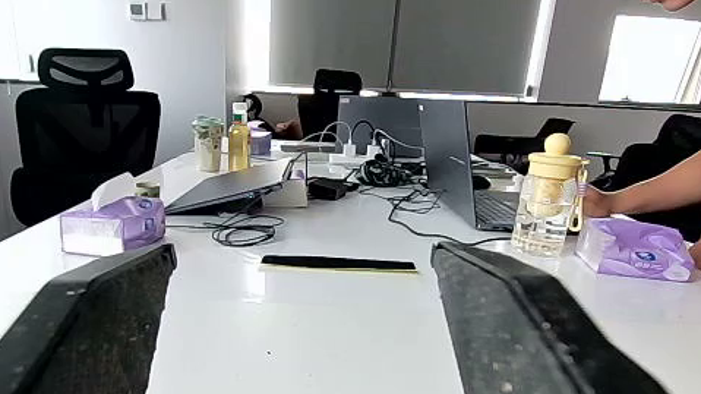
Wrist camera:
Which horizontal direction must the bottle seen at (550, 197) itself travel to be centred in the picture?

left

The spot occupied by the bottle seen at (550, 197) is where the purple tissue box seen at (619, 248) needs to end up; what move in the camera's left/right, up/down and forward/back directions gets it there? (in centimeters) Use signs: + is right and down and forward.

[-7, -7, 4]

